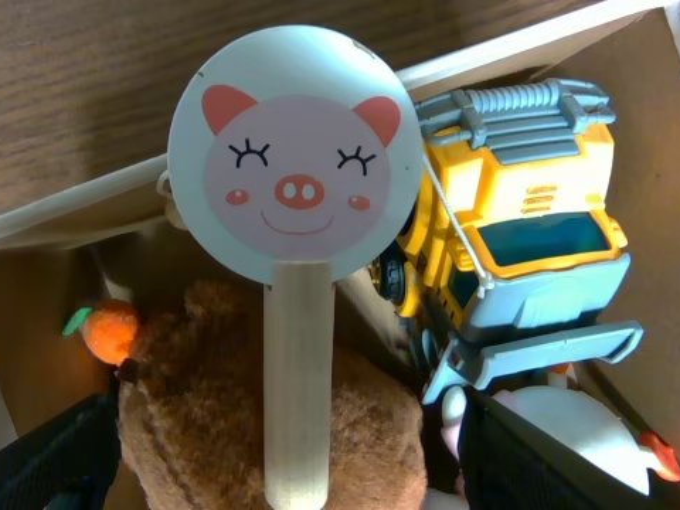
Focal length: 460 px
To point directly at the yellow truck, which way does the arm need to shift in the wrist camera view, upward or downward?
up
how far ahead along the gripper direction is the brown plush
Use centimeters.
approximately 2.8 cm
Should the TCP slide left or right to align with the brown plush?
left
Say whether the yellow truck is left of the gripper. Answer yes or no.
no
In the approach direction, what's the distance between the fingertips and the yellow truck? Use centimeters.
approximately 3.4 cm
